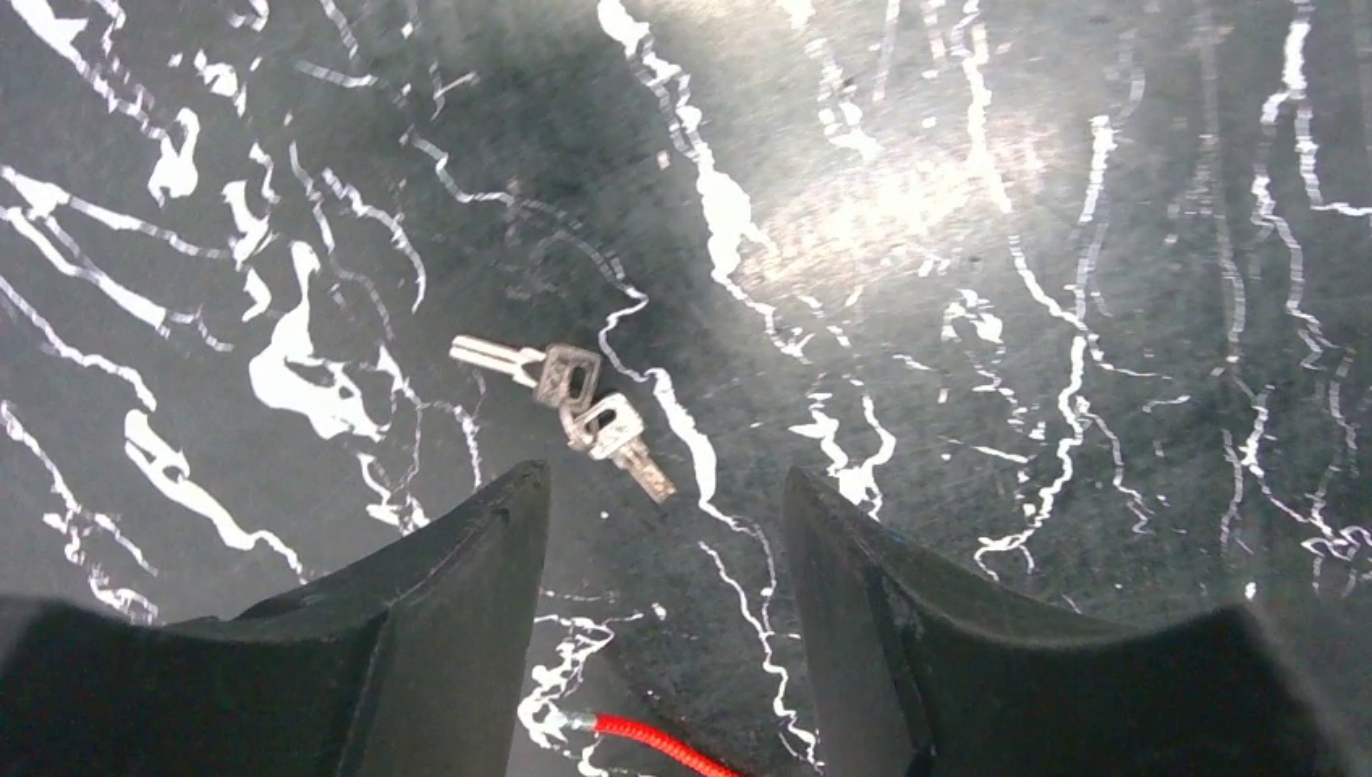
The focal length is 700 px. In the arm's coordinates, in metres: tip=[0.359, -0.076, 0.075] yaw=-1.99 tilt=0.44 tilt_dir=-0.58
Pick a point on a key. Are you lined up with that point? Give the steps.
Key: at (568, 376)
Spot straight below the gripper: (649, 370)
Offset right in the image ≈ -0.023 m
Offset up in the image ≈ 0.000 m
Image right, in the arm's axes = (cos(yaw), sin(yaw)) = (cos(-1.99), sin(-1.99)) = (-0.407, -0.913)
Image up, in the arm's axes = (-sin(yaw), cos(yaw)) = (0.913, -0.407)
Move = offset right * image right + offset up * image up = -0.023 * (-0.407, -0.913) + 0.000 * (0.913, -0.407) = (0.009, 0.021) m
New position = tip + move = (0.359, -0.076) + (0.009, 0.021) = (0.368, -0.055) m
Length of the move = sqrt(0.009^2 + 0.021^2) = 0.023 m
Lined up (within 0.02 m)? 0.023 >= 0.02, so no
